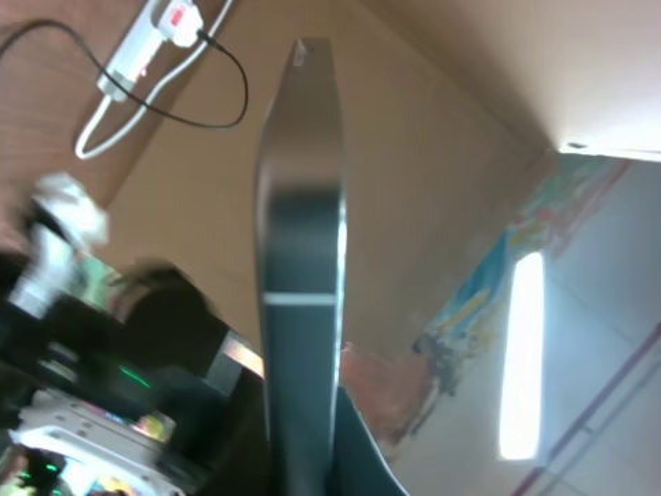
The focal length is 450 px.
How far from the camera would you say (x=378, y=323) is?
1.099 metres

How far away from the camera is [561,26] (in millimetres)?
616

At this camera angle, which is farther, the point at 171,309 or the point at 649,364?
the point at 649,364

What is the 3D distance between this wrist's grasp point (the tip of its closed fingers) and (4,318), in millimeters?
247

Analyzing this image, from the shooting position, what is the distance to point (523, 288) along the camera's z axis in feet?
7.952

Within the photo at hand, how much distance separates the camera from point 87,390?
10.59 inches

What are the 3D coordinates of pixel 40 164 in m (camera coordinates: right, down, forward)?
(-0.348, -0.100, 0.514)

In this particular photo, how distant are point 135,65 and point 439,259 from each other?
0.780 m

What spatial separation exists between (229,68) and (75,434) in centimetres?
73.6

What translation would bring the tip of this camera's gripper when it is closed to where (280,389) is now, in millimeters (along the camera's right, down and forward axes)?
(0, -15, -35)

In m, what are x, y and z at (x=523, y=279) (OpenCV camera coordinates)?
(1.034, 0.167, 2.448)

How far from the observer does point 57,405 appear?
18.40 inches

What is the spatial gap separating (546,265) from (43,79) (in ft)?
9.426

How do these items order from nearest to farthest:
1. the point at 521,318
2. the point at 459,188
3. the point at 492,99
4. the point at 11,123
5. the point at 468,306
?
the point at 11,123
the point at 492,99
the point at 459,188
the point at 521,318
the point at 468,306

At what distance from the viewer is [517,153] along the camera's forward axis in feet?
3.395

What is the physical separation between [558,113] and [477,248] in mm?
351

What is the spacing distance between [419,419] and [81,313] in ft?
9.846

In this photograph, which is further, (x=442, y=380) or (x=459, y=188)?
(x=442, y=380)

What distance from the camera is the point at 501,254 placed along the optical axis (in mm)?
2812

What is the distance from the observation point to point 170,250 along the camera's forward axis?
0.991 m

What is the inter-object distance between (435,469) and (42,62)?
3.127m

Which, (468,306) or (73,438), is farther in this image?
(468,306)

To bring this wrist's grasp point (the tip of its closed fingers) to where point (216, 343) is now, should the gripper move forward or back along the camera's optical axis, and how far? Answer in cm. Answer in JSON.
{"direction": "forward", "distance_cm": 14.4}

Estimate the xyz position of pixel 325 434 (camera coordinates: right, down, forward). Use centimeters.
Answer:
(-0.1, 2.7, 6.4)

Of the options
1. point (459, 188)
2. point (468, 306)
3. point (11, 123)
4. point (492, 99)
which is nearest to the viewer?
point (11, 123)

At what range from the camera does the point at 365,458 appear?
0.063 metres

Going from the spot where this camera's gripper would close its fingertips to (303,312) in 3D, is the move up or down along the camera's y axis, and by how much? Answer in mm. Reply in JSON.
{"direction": "up", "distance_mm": 26}
